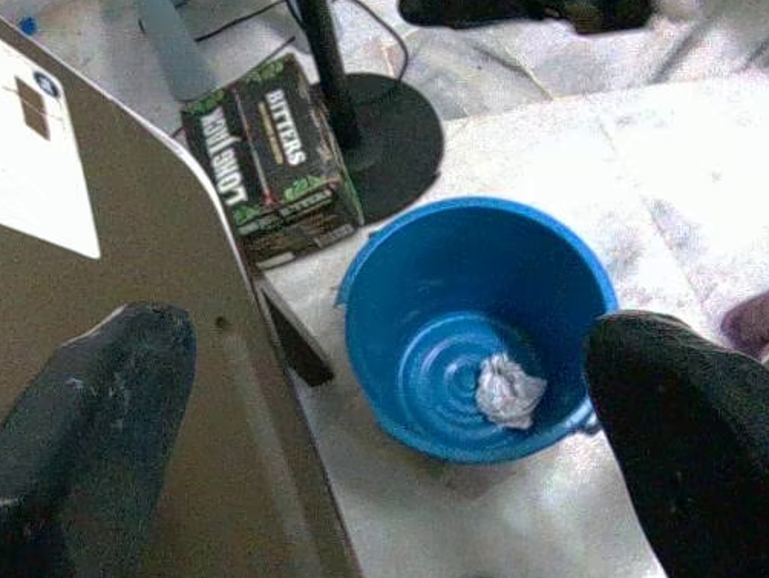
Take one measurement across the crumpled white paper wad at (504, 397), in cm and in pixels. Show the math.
Actual span ≈ 8.2 cm
Endpoints: (495, 423), (517, 362)
Span in the image = √((517 − 495)² + (423 − 362)²) = 65 px
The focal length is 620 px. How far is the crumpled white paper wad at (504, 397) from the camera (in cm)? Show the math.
Distance = focal length × actual span / span in the image = 620 × 8.2 / 65 = 78.2 cm
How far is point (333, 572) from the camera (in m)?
0.248
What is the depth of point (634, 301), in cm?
82.2
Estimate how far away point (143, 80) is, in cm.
110.6
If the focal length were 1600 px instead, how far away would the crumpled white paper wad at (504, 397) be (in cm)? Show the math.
Distance = focal length × actual span / span in the image = 1600 × 8.2 / 65 = 201.8 cm
